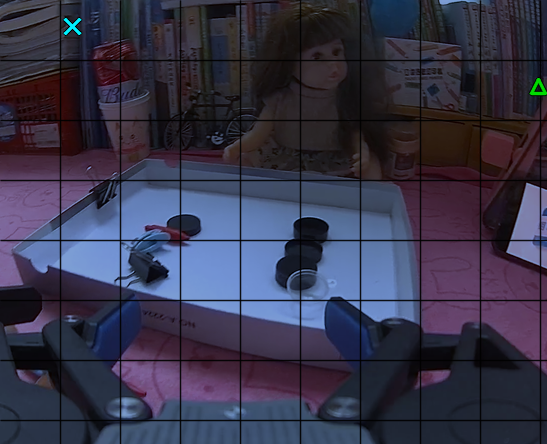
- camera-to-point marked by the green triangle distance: 474mm
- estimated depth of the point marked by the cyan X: 488mm
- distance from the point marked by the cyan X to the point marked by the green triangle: 770mm
